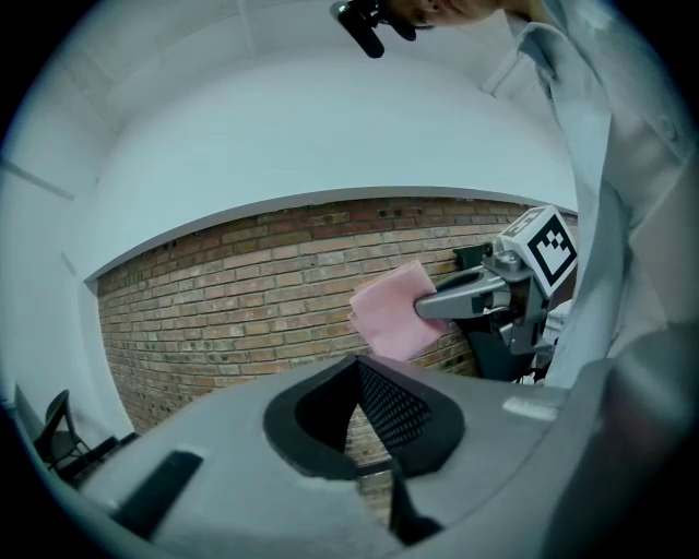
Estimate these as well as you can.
[request] I need to know which is nearer the camera, point 365,244 or the cloth seen at 393,311.
[reply] cloth seen at 393,311
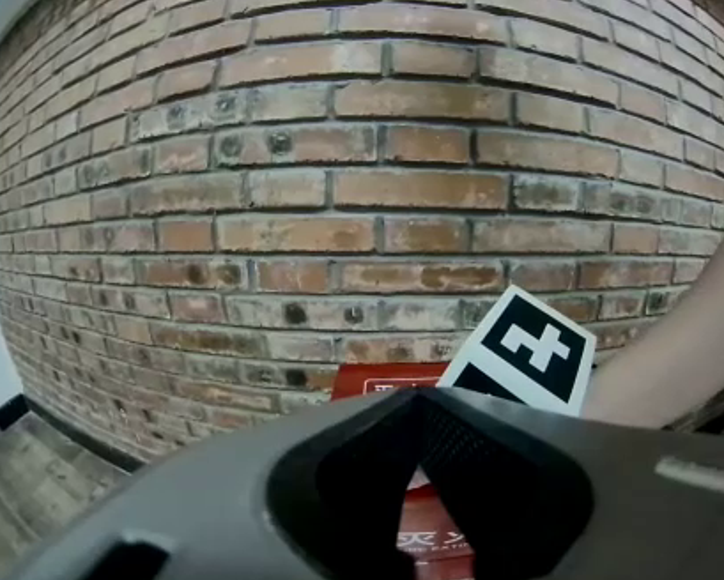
[request] I need to know which is nearer the camera, point 565,354 or point 349,80.
[reply] point 565,354
